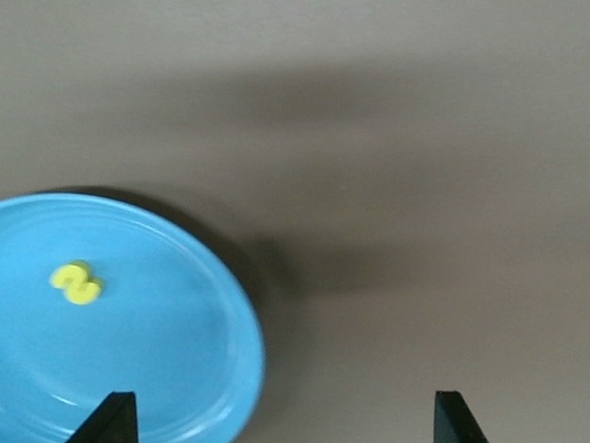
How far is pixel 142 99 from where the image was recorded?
26.4 cm

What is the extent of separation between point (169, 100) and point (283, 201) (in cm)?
8.0

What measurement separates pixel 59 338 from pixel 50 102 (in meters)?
0.140

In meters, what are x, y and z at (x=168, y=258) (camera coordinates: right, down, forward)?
(-0.070, 0.021, 0.286)

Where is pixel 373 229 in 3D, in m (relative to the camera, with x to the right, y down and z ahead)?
(0.045, 0.005, 0.291)

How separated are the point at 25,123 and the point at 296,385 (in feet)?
0.724

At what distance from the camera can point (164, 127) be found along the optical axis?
269 millimetres

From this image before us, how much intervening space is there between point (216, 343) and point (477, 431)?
20.5 centimetres

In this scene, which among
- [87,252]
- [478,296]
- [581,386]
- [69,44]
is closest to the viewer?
[69,44]

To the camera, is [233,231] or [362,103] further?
[233,231]

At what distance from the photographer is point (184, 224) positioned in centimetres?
28.9

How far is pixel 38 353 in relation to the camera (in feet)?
1.024

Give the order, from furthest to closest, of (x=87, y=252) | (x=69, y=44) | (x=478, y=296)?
1. (x=478, y=296)
2. (x=87, y=252)
3. (x=69, y=44)

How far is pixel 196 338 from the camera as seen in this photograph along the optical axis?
0.307 meters

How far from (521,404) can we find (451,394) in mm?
235

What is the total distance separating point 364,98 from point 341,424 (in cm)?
21.7

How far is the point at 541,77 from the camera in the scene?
0.259 meters

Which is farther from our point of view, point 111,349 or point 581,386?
point 581,386

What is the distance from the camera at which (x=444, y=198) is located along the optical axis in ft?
0.932

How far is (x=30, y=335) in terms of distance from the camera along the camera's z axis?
30.8 centimetres

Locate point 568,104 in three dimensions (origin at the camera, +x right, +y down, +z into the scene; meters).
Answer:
(0.149, -0.063, 0.265)

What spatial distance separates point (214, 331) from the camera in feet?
0.995

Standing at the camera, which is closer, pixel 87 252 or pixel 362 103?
pixel 362 103
